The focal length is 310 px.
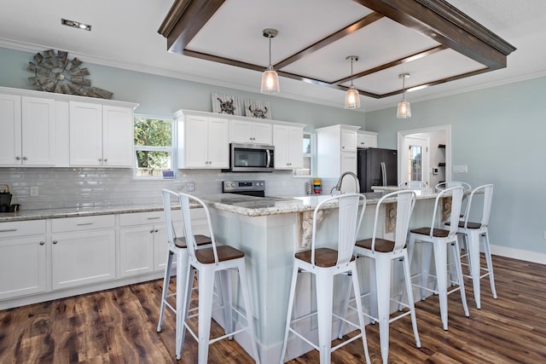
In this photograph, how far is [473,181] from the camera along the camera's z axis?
16.3 feet

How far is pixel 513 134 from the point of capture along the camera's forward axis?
454 cm

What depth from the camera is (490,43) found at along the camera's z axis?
3043 mm

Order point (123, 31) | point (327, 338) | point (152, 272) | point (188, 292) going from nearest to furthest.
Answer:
point (327, 338)
point (188, 292)
point (123, 31)
point (152, 272)

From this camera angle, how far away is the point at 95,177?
371cm

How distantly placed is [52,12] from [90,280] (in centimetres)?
253

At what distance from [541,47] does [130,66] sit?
4.76m

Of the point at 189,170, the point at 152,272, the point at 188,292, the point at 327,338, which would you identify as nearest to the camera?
the point at 327,338

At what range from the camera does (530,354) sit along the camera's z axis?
2.11m

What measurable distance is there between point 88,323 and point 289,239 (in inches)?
74.8

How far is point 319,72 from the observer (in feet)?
12.3

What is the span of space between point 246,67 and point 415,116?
3.69m

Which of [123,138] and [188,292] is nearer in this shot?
[188,292]

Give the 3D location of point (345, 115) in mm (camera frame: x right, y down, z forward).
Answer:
(1519, -1386, 6434)

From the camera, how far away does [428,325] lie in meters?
2.51

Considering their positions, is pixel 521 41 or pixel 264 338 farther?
pixel 521 41

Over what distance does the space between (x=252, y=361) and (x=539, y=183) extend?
462 centimetres

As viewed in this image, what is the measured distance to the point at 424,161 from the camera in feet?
23.1

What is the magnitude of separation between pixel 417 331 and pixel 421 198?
41.3 inches

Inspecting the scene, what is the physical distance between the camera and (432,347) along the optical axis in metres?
2.19

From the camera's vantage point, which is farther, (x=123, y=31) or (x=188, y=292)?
(x=123, y=31)

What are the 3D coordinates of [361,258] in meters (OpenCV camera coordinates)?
(0.72, 0.63, 2.52)

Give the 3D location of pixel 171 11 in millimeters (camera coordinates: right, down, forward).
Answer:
(-816, -1377, 2492)
